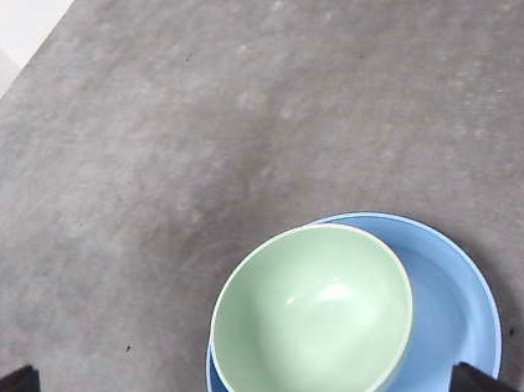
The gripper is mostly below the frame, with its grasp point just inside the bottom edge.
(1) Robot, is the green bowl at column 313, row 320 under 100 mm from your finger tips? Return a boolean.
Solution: false
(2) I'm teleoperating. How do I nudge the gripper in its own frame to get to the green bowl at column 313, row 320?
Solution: right: 51 mm, down: 128 mm, forward: 262 mm
